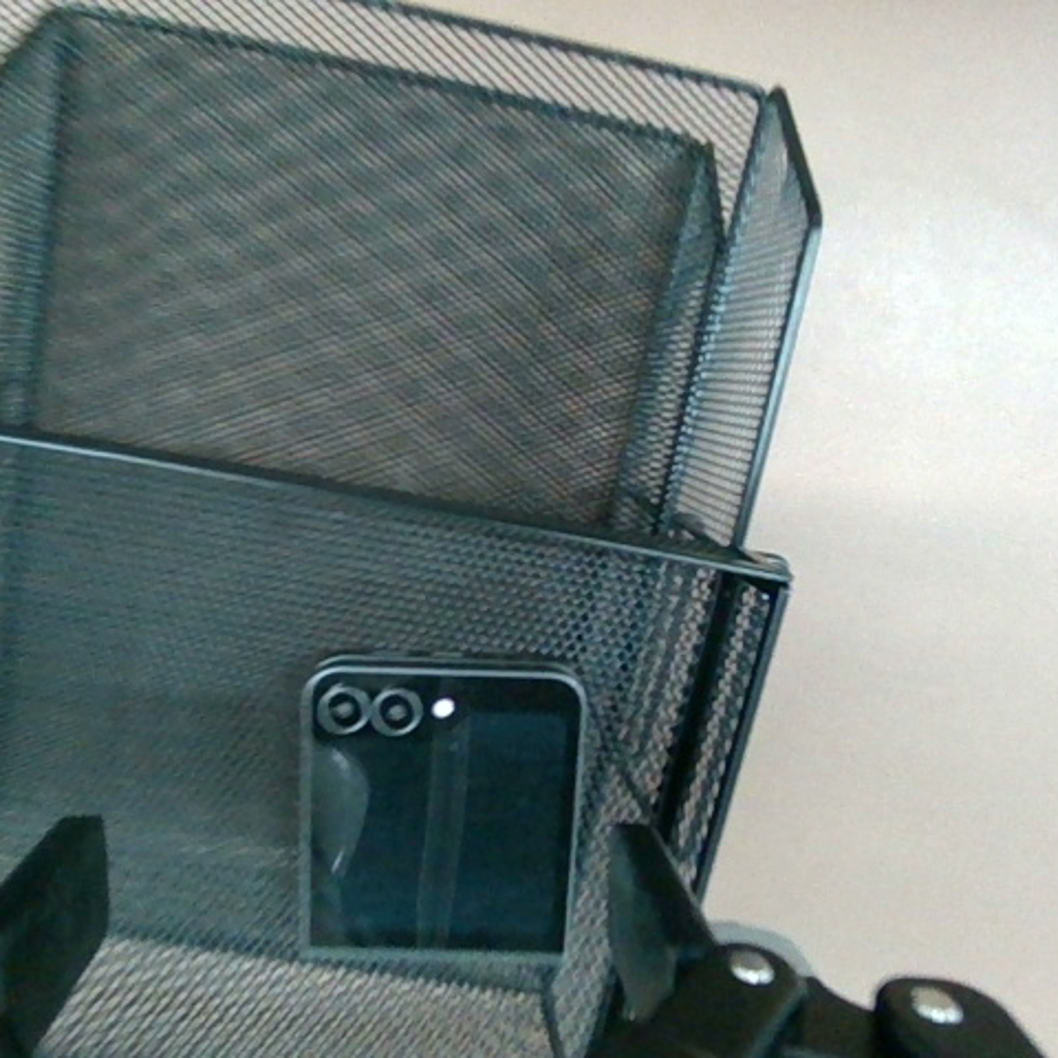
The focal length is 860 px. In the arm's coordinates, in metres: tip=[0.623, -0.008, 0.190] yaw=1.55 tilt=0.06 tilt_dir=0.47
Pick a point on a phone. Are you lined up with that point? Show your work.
Phone: at (444, 761)
Going straight down, the gripper lands at: (371, 730)
Error right in the image ≈ 0.018 m
Error up in the image ≈ -0.010 m
Image right, in the arm's axes = (cos(yaw), sin(yaw)) = (cos(1.55), sin(1.55)) = (0.021, 1.000)
Image up, in the arm's axes = (-sin(yaw), cos(yaw)) = (-1.000, 0.021)
Move = error right · image right + error up · image up = 0.018 · (0.021, 1.000) + (-0.010) · (-1.000, 0.021) = (0.010, 0.018) m
Goal = tip + move = (0.623, -0.008) + (0.010, 0.018) = (0.633, 0.010) m
Length of the move = √(0.010² + 0.018²) = 0.021 m
Lined up (within 0.02 m)? 0.021 ≥ 0.02, so no
